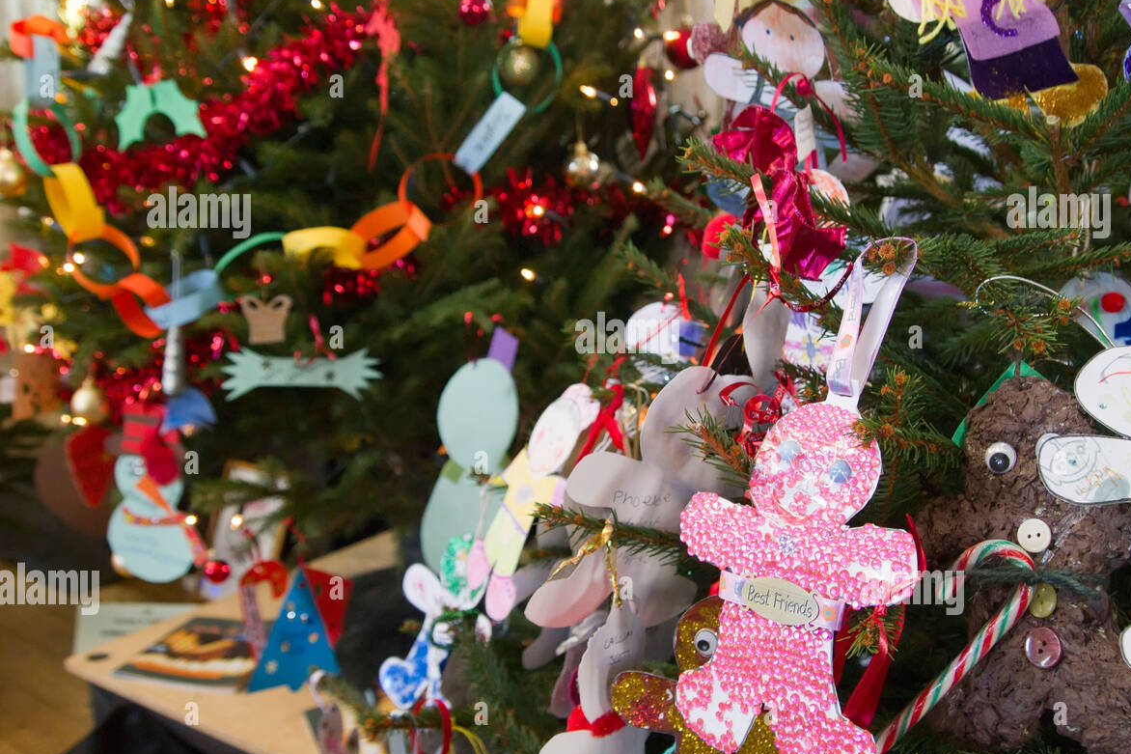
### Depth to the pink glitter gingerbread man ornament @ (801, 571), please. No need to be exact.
50 cm

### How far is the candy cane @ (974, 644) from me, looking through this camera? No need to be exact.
53 cm

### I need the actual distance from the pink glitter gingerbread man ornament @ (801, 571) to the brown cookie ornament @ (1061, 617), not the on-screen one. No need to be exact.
12 cm

